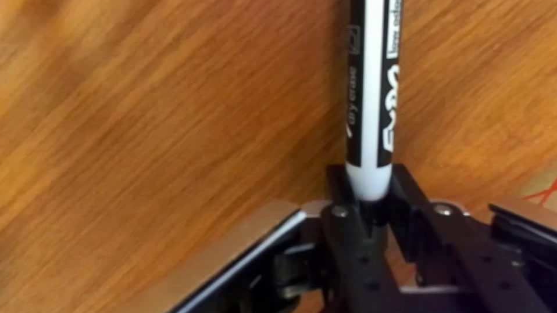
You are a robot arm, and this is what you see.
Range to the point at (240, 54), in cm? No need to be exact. Its depth is about 16 cm.
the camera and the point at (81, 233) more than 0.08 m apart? yep
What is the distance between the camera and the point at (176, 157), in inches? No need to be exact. About 7 in from the camera.
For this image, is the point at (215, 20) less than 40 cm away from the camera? yep
